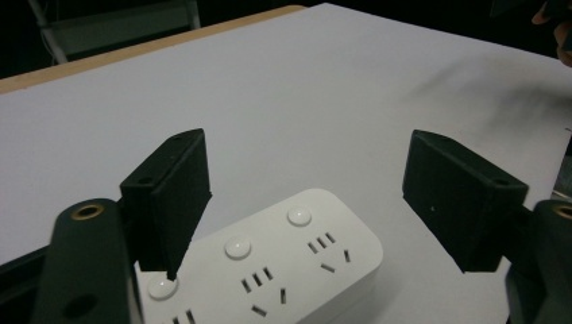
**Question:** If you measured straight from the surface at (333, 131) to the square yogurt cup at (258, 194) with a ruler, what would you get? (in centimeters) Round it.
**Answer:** The camera can't see the square yogurt cup from here.

